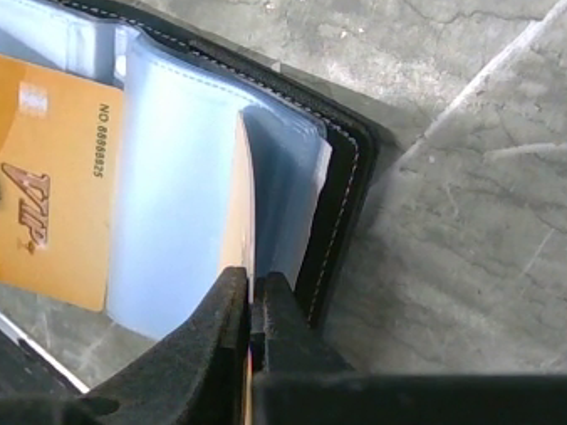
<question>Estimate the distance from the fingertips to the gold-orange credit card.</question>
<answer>8.9 centimetres</answer>
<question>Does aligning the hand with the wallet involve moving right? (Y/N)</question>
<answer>N</answer>
